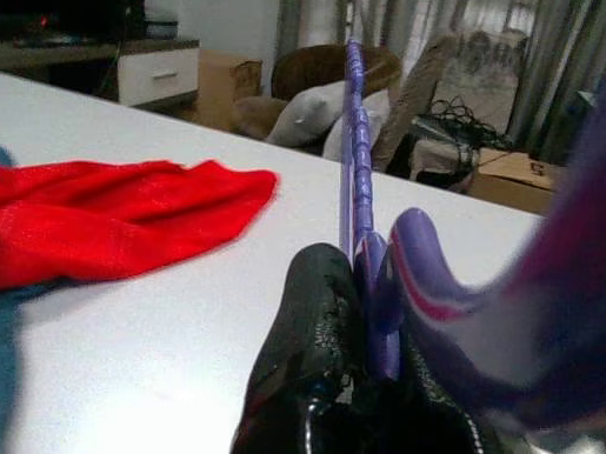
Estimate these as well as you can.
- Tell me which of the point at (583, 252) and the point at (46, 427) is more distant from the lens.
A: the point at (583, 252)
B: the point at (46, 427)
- B: the point at (46, 427)
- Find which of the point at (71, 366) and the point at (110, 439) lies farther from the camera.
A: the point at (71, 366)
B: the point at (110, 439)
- A: the point at (71, 366)
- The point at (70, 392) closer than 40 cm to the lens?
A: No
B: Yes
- B: Yes
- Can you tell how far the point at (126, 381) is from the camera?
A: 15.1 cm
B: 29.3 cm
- B: 29.3 cm
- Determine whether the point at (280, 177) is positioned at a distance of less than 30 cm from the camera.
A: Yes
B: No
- B: No
